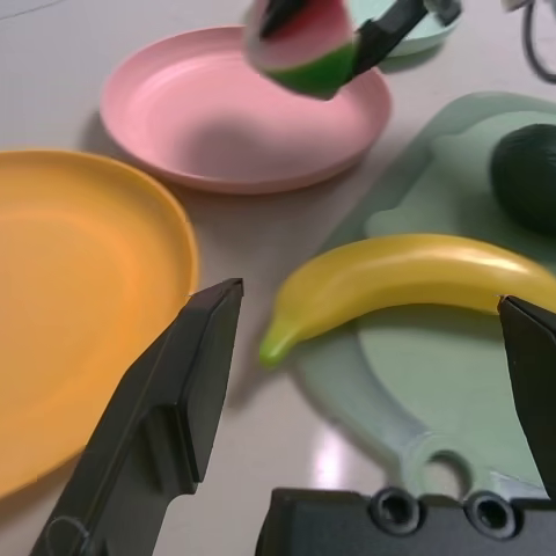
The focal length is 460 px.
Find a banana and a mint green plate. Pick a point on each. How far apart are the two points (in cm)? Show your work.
Banana: at (363, 277), depth ≈ 21.9 cm
Mint green plate: at (411, 379), depth ≈ 21.9 cm
Offset in the image plane ≈ 5.4 cm
Depth offset = 21.9 - 21.9 = 0.0 cm
Distance = sqrt(offset in the image plane^2 + depth offset^2) = sqrt(5.4^2 + 0.0^2) = 5.4 cm
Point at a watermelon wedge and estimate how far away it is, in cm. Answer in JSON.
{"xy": [308, 57], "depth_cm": 23.9}
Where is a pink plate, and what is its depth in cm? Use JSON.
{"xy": [185, 104], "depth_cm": 34.0}
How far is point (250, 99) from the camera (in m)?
0.349
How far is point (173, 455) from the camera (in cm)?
8.4
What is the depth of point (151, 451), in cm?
7.9
